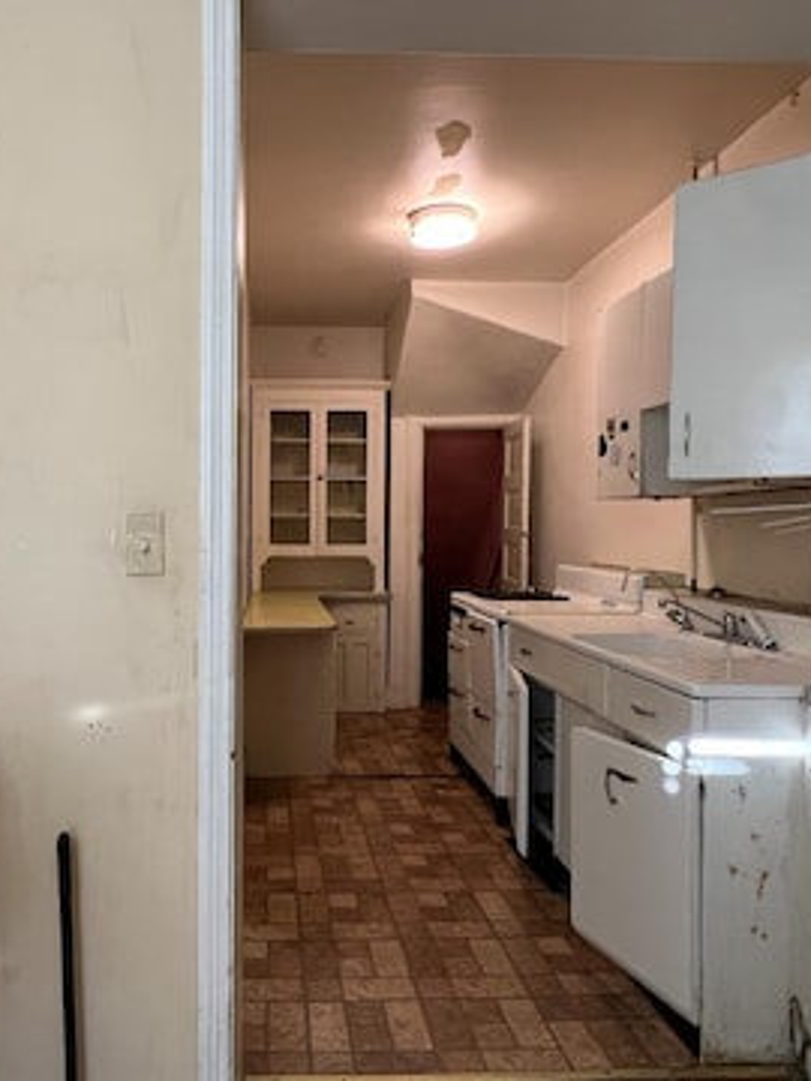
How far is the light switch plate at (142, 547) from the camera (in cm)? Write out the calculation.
Opposite edges: (144, 510), (144, 576)
Real span ≈ 11.8 cm
Span in pixels = 576 − 510 = 66 px
Focal length ≈ 810 px
Depth = focal length × real span ÷ span in pixels = 810 × 11.8 ÷ 66 = 144.8 cm
